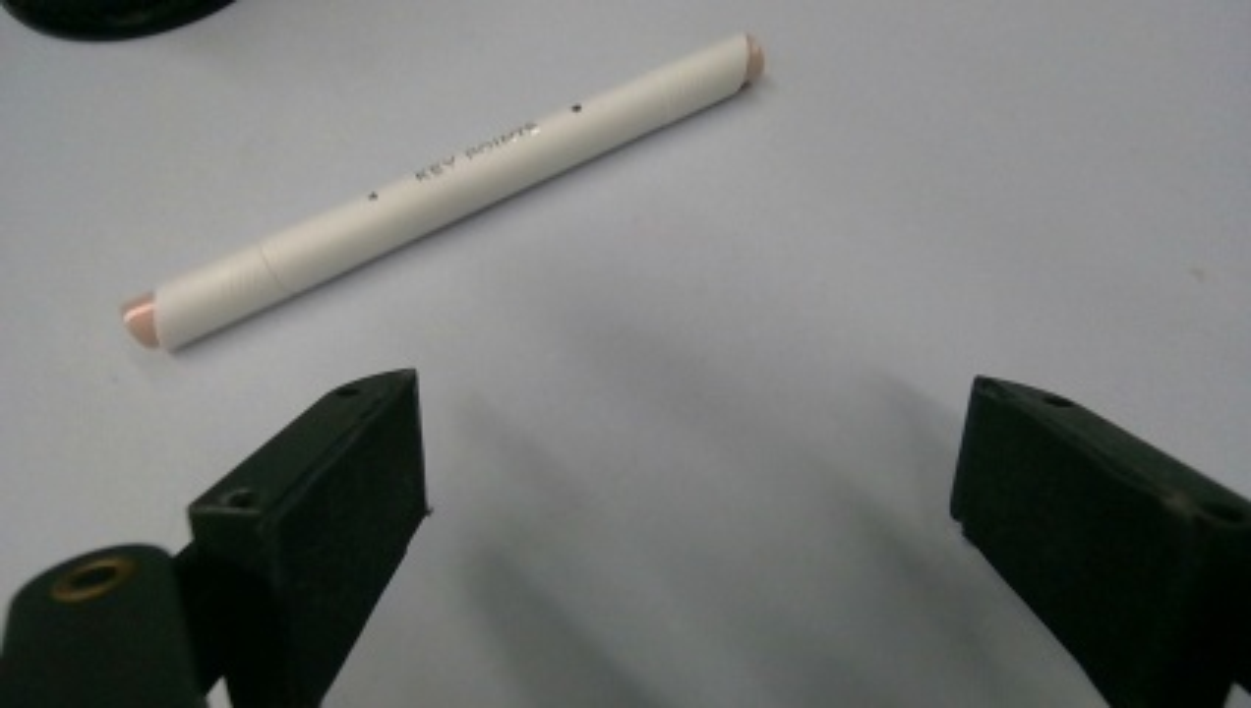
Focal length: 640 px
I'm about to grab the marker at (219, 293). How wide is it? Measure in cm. My estimate is 1.2 centimetres.
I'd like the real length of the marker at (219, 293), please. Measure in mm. It measures roughly 147 millimetres.
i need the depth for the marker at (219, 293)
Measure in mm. Approximately 126 millimetres.
